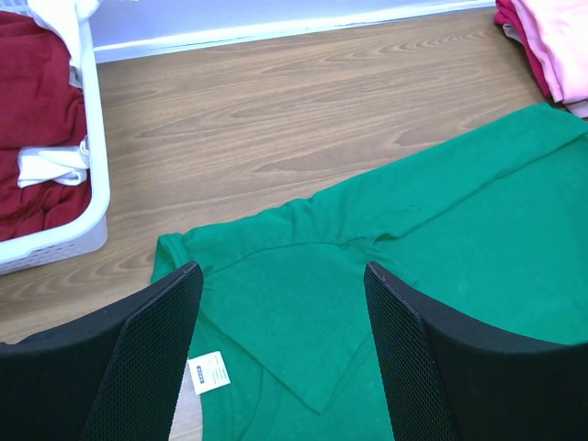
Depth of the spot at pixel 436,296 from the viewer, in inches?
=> Approximately 15.0 in.
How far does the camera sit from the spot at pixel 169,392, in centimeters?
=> Approximately 11.4 cm.
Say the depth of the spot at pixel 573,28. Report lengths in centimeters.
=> Approximately 50.8 cm.
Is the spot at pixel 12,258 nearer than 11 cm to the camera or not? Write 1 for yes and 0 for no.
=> 0
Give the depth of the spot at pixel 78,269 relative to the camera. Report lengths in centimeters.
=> Approximately 36.8 cm.
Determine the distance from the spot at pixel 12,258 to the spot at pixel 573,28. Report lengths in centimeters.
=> Approximately 72.0 cm.
